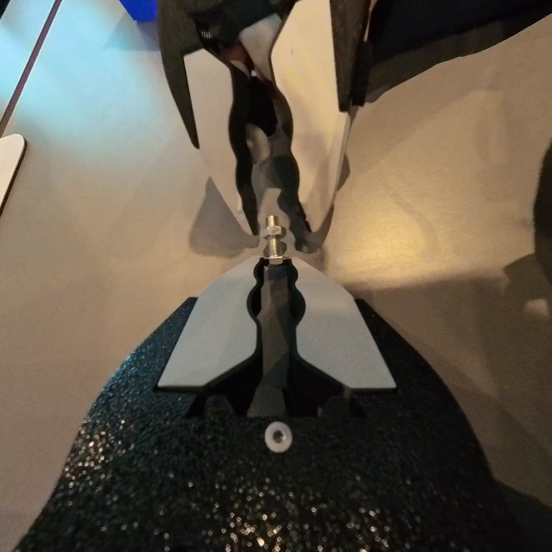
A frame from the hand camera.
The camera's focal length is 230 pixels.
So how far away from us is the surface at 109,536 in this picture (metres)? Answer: 0.038 metres
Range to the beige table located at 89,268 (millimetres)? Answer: 196 millimetres
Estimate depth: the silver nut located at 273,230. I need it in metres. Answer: 0.134 metres
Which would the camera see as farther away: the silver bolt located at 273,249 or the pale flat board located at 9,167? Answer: the pale flat board
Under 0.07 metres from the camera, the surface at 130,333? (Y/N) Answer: N
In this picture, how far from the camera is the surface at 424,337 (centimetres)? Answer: 12.0 centimetres
